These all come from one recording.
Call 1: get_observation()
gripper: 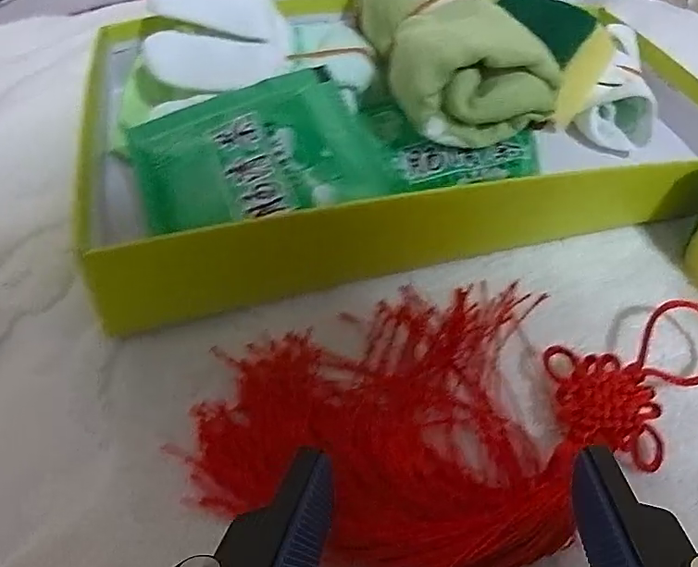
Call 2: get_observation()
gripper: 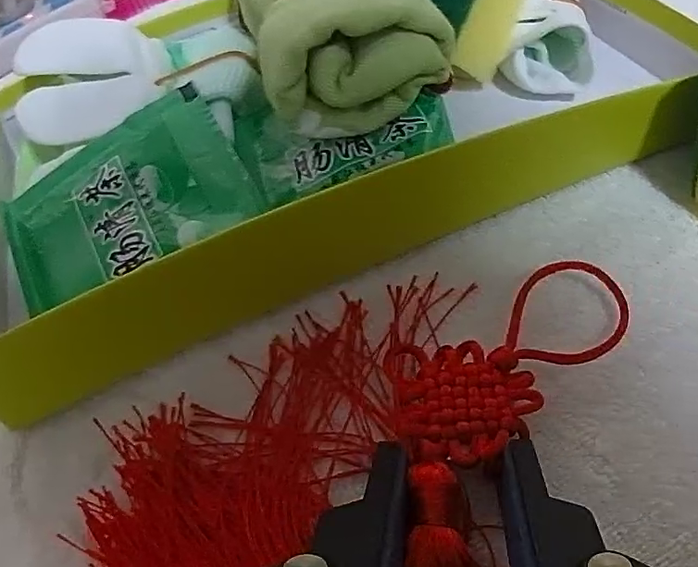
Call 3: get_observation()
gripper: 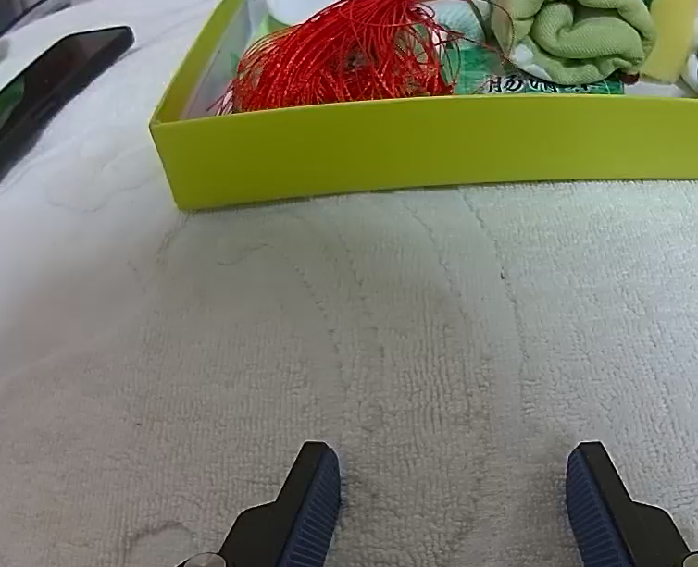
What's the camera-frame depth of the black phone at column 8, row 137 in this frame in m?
About 0.234m
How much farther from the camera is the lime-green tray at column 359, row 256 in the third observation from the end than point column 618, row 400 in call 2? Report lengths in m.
0.039m
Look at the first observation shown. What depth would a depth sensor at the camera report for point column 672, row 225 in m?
About 0.209m
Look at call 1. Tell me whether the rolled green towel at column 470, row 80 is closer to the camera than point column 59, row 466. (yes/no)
No
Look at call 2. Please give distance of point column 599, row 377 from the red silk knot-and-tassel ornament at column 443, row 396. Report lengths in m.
About 0.042m
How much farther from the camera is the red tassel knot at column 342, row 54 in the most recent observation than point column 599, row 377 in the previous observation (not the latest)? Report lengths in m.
0.040m
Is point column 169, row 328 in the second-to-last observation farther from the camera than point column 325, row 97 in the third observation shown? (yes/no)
No
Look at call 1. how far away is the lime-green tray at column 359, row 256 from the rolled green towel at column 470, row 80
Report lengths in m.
About 0.069m
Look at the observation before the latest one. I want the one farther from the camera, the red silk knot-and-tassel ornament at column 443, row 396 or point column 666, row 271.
Point column 666, row 271
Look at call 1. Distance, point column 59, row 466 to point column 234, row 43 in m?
About 0.159m
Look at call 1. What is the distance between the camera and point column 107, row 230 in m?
About 0.178m
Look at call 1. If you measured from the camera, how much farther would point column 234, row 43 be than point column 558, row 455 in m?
About 0.071m
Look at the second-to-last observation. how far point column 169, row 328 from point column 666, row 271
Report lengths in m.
About 0.139m
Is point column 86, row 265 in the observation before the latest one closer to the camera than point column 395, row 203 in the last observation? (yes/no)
Yes
